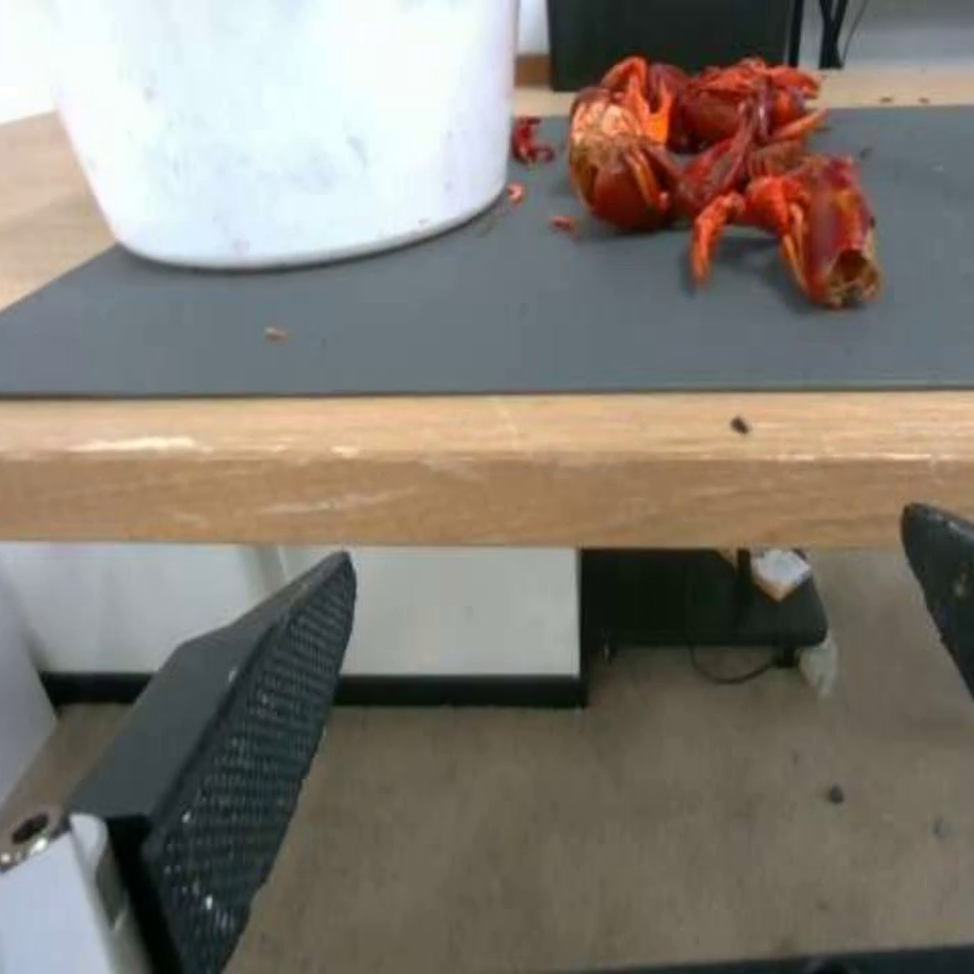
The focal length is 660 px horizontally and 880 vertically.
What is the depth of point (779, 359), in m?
0.19
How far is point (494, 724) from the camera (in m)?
1.12
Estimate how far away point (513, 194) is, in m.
0.34
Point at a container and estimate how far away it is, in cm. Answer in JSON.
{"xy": [250, 133], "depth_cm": 23.4}
